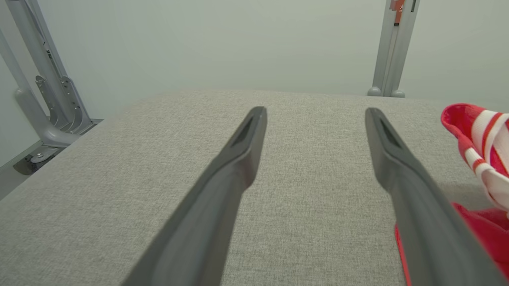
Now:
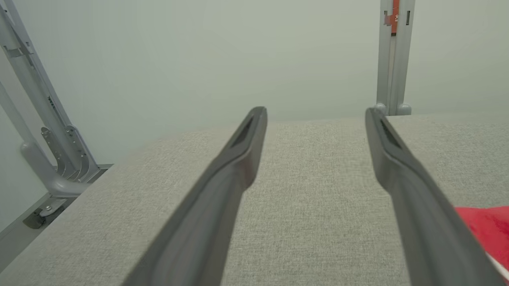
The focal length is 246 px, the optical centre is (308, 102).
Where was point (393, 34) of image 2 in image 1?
[396, 24]
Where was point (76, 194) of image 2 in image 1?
[68, 144]
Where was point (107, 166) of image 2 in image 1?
[98, 121]
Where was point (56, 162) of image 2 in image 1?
[49, 112]
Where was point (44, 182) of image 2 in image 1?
[36, 130]
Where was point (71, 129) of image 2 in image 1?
[66, 80]
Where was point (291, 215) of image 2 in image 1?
[285, 169]
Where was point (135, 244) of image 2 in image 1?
[135, 181]
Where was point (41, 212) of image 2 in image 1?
[32, 159]
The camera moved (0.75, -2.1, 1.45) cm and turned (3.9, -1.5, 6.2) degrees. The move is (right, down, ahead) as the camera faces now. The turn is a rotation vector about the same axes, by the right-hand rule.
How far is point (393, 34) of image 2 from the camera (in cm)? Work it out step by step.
In image 1: (396, 24)
Lens distortion: small
With the camera's turn undone = (396, 24) rotated by (-3.9, 1.5, -6.2) degrees = (393, 32)
Disparity in y = 32 - 34 = -2 px, too small to triangulate
Estimated depth ≈ 65.2 cm
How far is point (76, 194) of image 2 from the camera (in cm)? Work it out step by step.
In image 1: (68, 144)
Lens distortion: too large to triangulate
Estimated depth ≈ 72.8 cm
